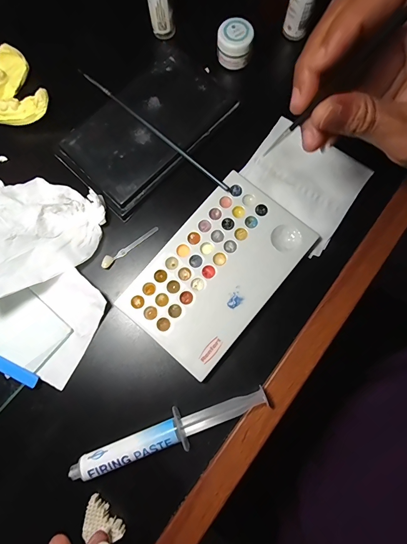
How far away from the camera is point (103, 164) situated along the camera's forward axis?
0.895ft

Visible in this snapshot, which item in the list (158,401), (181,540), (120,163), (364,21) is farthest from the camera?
(158,401)

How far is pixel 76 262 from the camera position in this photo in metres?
0.259

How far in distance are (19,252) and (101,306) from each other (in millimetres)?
74

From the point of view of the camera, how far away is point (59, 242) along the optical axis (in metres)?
0.259

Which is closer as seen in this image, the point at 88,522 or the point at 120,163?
the point at 88,522

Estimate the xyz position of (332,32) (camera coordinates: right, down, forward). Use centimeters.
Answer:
(6.0, -11.1, 14.6)

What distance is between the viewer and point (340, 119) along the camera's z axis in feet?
0.563

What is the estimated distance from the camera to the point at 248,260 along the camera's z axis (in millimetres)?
257

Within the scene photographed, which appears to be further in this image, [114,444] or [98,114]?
[98,114]

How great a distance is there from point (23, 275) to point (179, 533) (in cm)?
21.6

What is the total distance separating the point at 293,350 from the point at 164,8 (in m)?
0.321

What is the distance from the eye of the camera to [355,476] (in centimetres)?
35.1

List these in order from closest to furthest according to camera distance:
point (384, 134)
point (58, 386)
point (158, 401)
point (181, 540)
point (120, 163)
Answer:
1. point (384, 134)
2. point (181, 540)
3. point (58, 386)
4. point (120, 163)
5. point (158, 401)

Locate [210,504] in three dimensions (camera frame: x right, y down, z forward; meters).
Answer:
(0.005, 0.164, 0.223)

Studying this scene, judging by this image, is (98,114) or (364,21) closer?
(364,21)

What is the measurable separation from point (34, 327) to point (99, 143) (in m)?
0.167

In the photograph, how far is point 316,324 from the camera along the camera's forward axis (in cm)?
25.2

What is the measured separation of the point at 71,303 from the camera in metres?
0.256

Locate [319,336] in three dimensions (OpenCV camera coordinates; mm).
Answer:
(92, 52, 250)

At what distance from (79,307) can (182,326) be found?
0.284 ft

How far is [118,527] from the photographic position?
0.725 feet

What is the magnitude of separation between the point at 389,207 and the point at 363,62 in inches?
4.73
